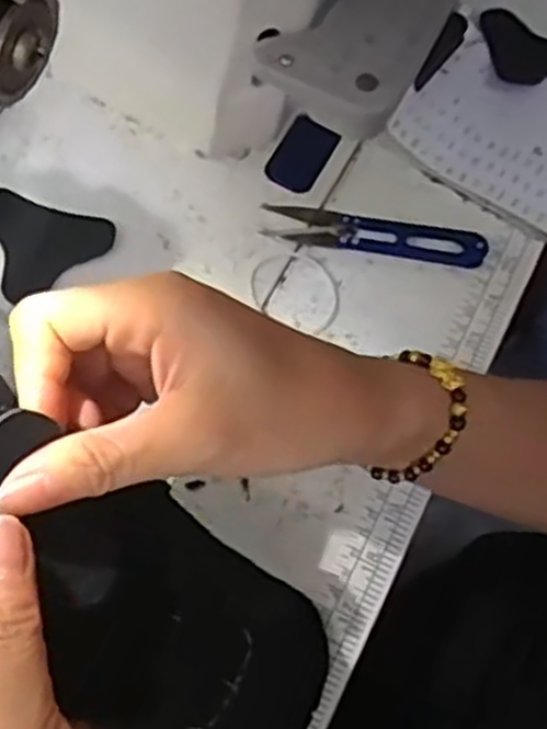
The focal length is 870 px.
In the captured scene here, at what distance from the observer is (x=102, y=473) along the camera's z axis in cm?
24.3

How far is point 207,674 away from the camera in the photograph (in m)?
0.316

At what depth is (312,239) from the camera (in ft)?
1.521

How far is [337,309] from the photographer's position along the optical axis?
451 millimetres

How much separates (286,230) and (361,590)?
0.190m

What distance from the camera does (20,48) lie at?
0.386 ft

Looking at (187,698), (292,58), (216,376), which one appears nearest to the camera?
(216,376)

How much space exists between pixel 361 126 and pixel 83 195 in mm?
152

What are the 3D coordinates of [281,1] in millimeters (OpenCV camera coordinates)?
(3, -167, 400)

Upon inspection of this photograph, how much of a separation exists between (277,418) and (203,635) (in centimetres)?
10.5

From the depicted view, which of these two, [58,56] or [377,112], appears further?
[58,56]

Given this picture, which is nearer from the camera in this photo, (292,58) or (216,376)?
(216,376)

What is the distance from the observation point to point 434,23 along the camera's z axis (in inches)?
16.43

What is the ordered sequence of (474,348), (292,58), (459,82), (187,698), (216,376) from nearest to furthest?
1. (216,376)
2. (187,698)
3. (292,58)
4. (474,348)
5. (459,82)

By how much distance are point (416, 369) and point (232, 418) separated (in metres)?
0.083

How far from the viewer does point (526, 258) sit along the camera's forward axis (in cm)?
46.6

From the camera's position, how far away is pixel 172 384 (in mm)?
251

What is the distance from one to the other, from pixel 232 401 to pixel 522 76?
0.350 metres

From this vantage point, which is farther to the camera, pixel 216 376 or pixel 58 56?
pixel 58 56

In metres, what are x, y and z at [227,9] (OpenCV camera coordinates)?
(-0.023, -0.169, 0.413)

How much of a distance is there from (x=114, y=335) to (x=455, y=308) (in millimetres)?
248

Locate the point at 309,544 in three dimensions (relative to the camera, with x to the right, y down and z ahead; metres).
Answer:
(0.016, 0.083, 0.401)

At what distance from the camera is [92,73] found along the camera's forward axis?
46.6 centimetres
